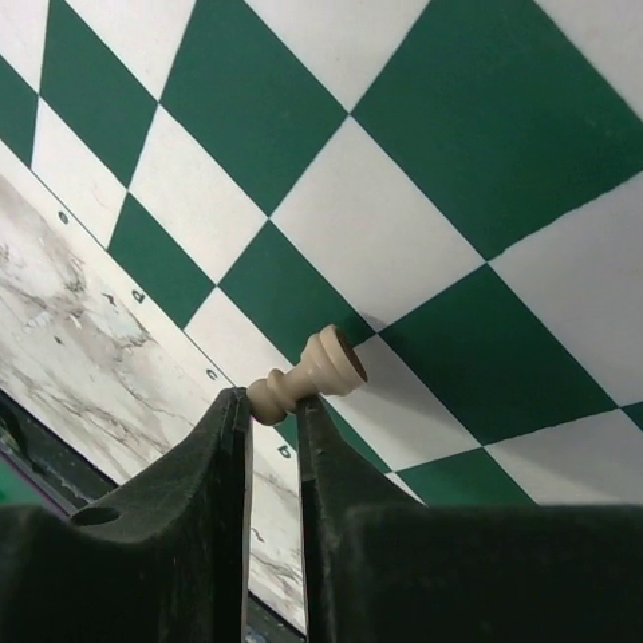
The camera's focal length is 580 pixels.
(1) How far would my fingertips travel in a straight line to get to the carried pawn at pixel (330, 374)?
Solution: about 2.5 centimetres
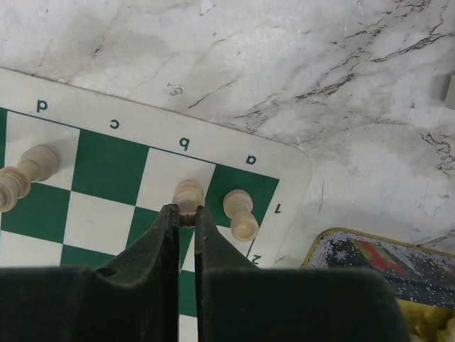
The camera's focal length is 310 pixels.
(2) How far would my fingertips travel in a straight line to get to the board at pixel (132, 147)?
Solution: about 4.7 centimetres
